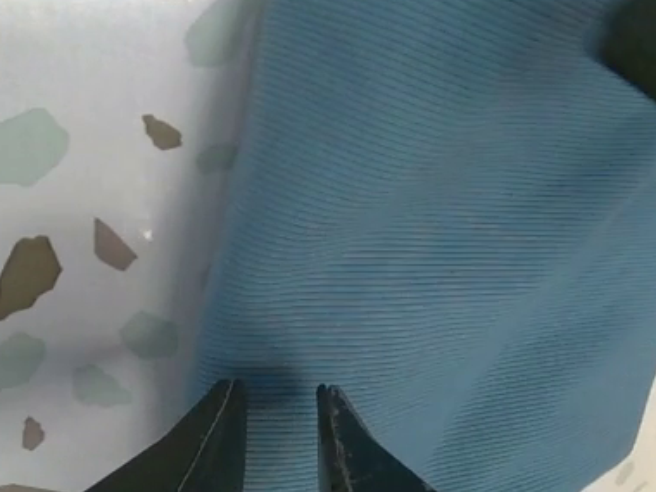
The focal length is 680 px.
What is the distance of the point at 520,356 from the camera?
229 mm

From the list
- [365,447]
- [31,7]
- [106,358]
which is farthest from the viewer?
[106,358]

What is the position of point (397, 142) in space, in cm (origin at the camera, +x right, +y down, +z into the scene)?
(1.6, -2.4, 15.7)

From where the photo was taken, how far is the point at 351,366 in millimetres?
171

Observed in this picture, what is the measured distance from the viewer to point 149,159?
0.15 m

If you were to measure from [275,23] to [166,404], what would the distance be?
0.319ft

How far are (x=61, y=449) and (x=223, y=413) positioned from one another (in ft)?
0.20

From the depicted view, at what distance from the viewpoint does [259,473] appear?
0.548 ft

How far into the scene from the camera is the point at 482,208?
0.19m

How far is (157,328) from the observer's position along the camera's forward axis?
16.5cm

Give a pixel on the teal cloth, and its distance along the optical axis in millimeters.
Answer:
[444, 176], 174 millimeters

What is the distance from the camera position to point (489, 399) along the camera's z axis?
227 mm

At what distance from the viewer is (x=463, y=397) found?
218 millimetres

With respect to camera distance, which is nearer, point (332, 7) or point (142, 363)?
point (332, 7)

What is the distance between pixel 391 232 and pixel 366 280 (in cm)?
1.4

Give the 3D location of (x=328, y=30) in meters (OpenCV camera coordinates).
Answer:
(0.000, -0.045, 0.144)

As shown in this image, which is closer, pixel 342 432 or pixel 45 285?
pixel 342 432

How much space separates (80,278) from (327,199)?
5.9 centimetres
